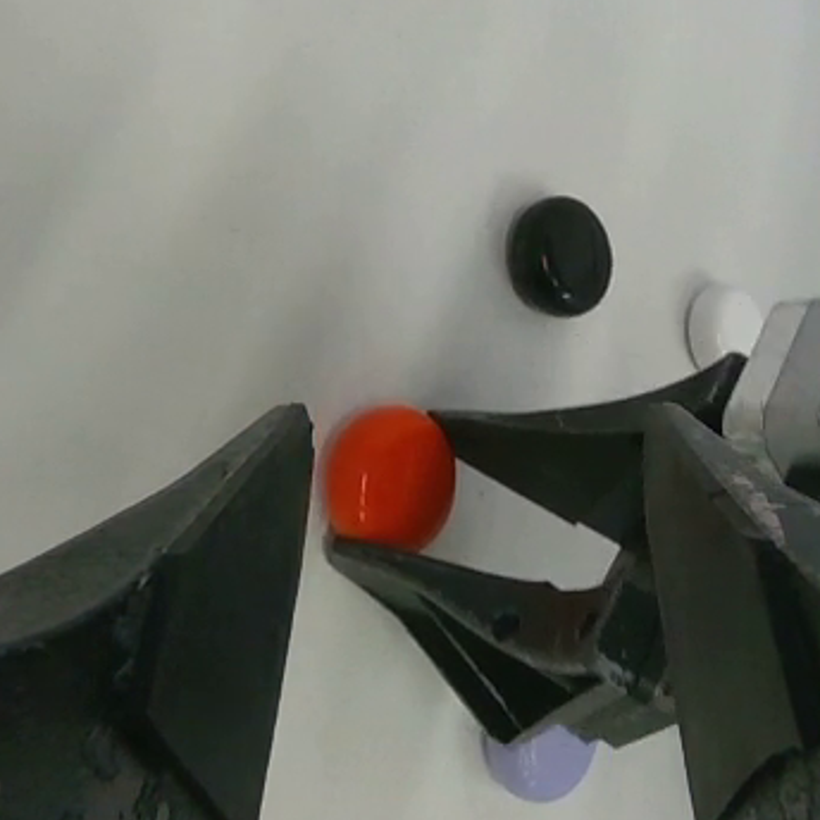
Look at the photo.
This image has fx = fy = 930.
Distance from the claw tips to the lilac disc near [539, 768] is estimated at 22.7 cm.
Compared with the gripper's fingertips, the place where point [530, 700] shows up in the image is lower.
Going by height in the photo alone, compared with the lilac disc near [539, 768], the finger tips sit higher.
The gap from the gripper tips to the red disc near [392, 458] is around 14.6 cm.
